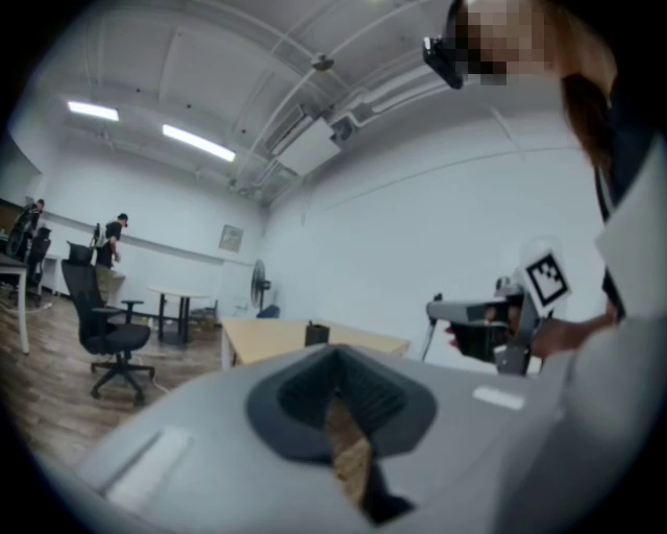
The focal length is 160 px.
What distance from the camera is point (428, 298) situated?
99.5cm

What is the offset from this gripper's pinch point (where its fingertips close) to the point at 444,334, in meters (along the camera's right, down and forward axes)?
(0.713, 0.392, 0.760)

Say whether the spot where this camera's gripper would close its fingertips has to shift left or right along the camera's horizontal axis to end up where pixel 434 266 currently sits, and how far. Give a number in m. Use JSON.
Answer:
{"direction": "right", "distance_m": 0.697}

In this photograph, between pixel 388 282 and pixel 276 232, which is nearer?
pixel 388 282

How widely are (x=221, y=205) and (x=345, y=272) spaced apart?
3180 mm

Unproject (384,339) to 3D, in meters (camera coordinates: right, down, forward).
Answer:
(0.342, 0.510, 1.019)

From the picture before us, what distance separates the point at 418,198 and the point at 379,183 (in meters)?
0.50

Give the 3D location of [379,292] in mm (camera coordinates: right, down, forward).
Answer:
(370, 213, 1264)

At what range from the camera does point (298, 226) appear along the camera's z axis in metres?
2.40

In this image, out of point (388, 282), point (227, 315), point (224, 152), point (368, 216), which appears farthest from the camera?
point (227, 315)

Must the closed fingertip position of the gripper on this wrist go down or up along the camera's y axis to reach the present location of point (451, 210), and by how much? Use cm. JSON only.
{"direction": "up", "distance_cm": 47.9}

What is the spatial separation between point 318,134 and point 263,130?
2.458 ft

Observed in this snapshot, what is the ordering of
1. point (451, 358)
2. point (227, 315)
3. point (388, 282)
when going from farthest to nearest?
point (227, 315)
point (388, 282)
point (451, 358)

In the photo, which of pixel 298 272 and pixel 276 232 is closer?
pixel 298 272

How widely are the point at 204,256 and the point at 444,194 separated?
12.750ft

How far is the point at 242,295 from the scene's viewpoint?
10.339 feet

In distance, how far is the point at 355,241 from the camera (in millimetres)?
1554

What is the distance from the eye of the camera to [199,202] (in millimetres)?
2501

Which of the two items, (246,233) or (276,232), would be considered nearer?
(276,232)

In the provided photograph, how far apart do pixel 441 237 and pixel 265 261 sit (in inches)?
117.30

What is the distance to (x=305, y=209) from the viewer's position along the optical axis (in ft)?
7.85

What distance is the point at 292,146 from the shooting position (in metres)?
1.74

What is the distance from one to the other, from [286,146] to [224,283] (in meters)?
2.81

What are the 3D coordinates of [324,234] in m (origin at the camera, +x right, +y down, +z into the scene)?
(-0.131, -0.407, 1.921)

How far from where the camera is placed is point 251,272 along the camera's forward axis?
131.57 inches

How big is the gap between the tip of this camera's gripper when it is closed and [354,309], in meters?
1.33

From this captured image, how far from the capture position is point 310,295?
1860mm
